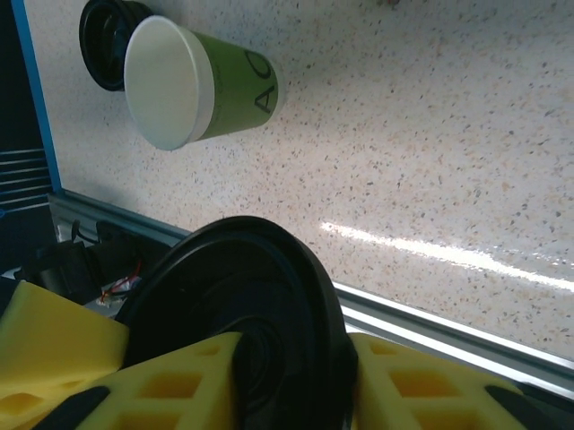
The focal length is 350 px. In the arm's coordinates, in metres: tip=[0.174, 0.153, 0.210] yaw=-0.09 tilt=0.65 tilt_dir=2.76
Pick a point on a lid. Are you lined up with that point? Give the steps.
Lid: at (260, 269)
Where the gripper would land if it went straight down: (305, 338)
Gap right in the picture ≈ -0.026 m
Gap up in the picture ≈ 0.010 m
Picture right, in the arm's axes = (cos(yaw), sin(yaw)) = (cos(-0.09), sin(-0.09)) = (0.996, -0.090)
Picture up, in the arm's axes = (-sin(yaw), cos(yaw)) = (0.090, 0.996)
Move = gap right × picture right + gap up × picture up = -0.026 × (0.996, -0.090) + 0.010 × (0.090, 0.996) = (-0.025, 0.012) m
Goal = tip + move = (0.174, 0.153) + (-0.025, 0.012) = (0.149, 0.165) m
Length of the move = √((-0.025)² + 0.012²) = 0.028 m
Lined up (within 0.02 m)? 0.028 ≥ 0.02, so no
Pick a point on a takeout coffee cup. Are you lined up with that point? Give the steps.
Takeout coffee cup: at (229, 90)
Where the gripper would land if it went straight down: (305, 338)
Gap right in the picture ≈ -0.142 m
Gap up in the picture ≈ 0.078 m
Picture right, in the arm's axes = (cos(yaw), sin(yaw)) = (cos(-0.09), sin(-0.09)) = (0.996, -0.090)
Picture up, in the arm's axes = (-sin(yaw), cos(yaw)) = (0.090, 0.996)
Move = gap right × picture right + gap up × picture up = -0.142 × (0.996, -0.090) + 0.078 × (0.090, 0.996) = (-0.134, 0.090) m
Goal = tip + move = (0.174, 0.153) + (-0.134, 0.090) = (0.040, 0.243) m
Length of the move = √((-0.134)² + 0.090²) = 0.161 m
Lined up (within 0.02 m)? 0.161 ≥ 0.02, so no
